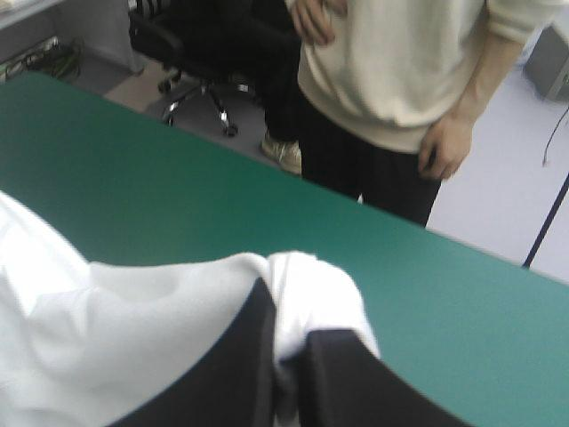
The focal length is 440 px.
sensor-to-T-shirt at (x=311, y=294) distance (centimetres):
10.5
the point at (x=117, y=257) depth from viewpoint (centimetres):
62.0
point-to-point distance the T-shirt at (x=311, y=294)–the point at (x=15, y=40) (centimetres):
284.7
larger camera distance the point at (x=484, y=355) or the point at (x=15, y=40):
point at (x=15, y=40)
